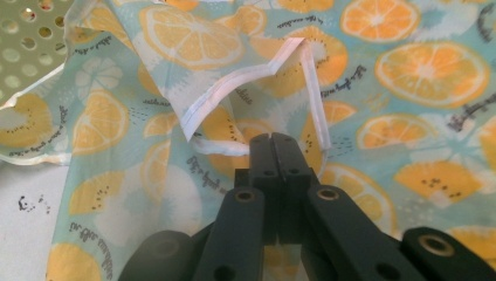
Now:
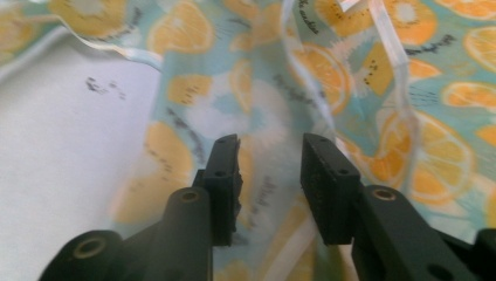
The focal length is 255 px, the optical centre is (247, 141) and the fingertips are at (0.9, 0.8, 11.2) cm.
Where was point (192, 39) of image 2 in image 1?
[102, 133]
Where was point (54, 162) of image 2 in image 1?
out of view
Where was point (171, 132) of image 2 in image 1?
[76, 250]
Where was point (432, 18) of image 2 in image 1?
[342, 51]
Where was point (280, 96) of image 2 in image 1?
[192, 182]
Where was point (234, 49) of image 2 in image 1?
[147, 135]
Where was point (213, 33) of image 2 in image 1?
[128, 118]
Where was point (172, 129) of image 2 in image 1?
[77, 246]
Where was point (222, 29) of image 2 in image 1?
[137, 113]
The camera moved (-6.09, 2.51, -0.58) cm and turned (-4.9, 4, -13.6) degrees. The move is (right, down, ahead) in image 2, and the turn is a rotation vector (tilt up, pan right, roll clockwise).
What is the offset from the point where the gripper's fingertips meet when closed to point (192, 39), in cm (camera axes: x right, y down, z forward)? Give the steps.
In image 1: (102, 133)
Lens distortion: small
With the camera's turn undone = (102, 133) rotated by (4.9, -4, 13.6) degrees = (85, 72)
Disparity in x = 85 - 192 = -107 px
Pixels from centre = 85 - 247 = -162 px
Depth = (focal length * move right - pixels from centre * move ahead) / disparity = (255 * (-6.09) - (-162) * (-0.58)) / (-107) = (-1552.95 - 93.96) / (-107) = -1646.91 / (-107) = 15.4 cm
Right of the camera = (x - centre x) * depth / focal length = (192 - 247) * 15.4 / 255 = -3.3 cm
Down from the camera = (y - centre y) * depth / focal length = (39 - 141) * 15.4 / 255 = -6.2 cm
Offset = (right, down, depth) - fingertips = (-3.3, -6.2, 15.4) - (0.9, 0.8, 11.2) = (-4.2, -7.0, 4.2) cm
Would closing now pinch that exact spot? no
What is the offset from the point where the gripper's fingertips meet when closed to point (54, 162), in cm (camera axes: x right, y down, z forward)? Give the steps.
In image 1: out of view, so can't triangulate
Estimated depth ~ 13.1 cm
Right of the camera = (x - centre x) * depth / focal length = (54 - 247) * 13.1 / 255 = -9.9 cm
Down from the camera = (y - centre y) * depth / focal length = (162 - 141) * 13.1 / 255 = 1.1 cm
Offset = (right, down, depth) - fingertips = (-9.9, 1.1, 13.1) - (0.9, 0.8, 11.2) = (-10.8, 0.3, 1.9) cm
Would closing now pinch that exact spot? no
